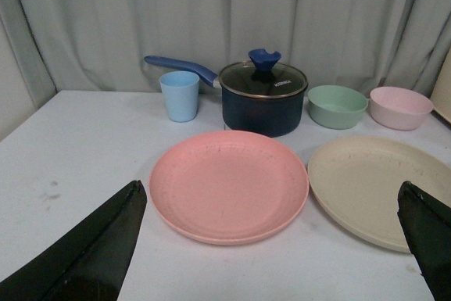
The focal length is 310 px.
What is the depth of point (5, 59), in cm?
57.2
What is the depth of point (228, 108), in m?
0.584
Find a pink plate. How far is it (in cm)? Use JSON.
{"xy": [227, 187], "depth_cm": 46.1}
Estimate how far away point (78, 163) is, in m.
0.513
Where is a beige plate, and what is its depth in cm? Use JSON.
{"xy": [357, 173], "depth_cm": 49.0}
